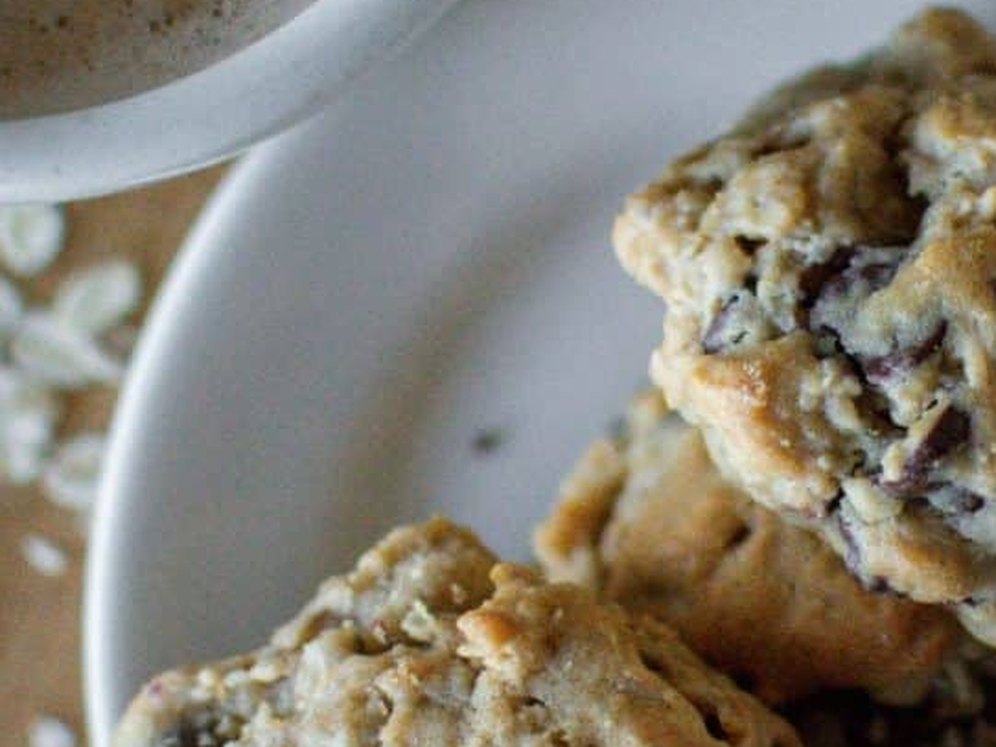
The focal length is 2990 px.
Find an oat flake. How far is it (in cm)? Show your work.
Pixel: (61, 354)
Edge pixels: (13, 333), (118, 379)
Apparent size = √((118 - 13)² + (379 - 333)²) = 115 px
True size ≈ 1.1 cm
Depth = focal length · true size / apparent size = 2990 · 1.1 / 115 = 28.6 cm
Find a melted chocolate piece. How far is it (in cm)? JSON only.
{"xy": [893, 735], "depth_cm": 25.3}
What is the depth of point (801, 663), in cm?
24.6
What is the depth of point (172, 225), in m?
0.294
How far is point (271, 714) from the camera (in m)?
0.234
